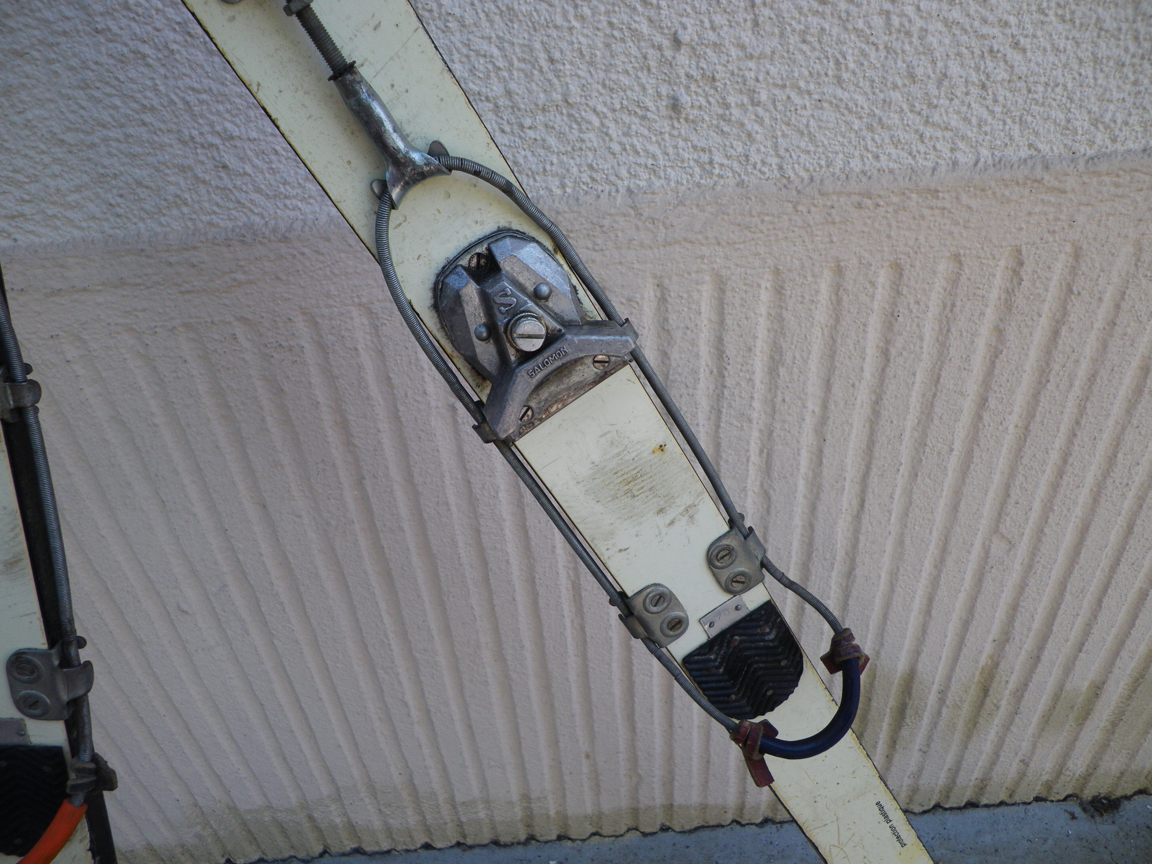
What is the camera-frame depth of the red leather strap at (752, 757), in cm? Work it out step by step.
Edge pixels: (741, 720), (773, 781)
Physical span across the line of sight ≈ 4.9 cm
Span in the image = √((773 − 741)² + (781 − 720)²) = 69 px
Focal length ≈ 930 px
Distance = focal length × physical span / span in the image = 930 × 4.9 / 69 = 66.0 cm
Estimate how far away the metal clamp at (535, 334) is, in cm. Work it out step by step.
Edge pixels: (469, 247), (573, 400)
Physical span across the line of sight ≈ 8.8 cm
Span in the image = √((573 − 469)² + (400 − 247)²) = 185 px
Distance = focal length × physical span / span in the image = 930 × 8.8 / 185 = 44.2 cm
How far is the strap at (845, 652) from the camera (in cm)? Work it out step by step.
Edge pixels: (835, 633), (861, 673)
Physical span across the line of sight ≈ 3.3 cm
Span in the image = √((861 − 835)² + (673 − 633)²) = 48 px
Distance = focal length × physical span / span in the image = 930 × 3.3 / 48 = 63.9 cm
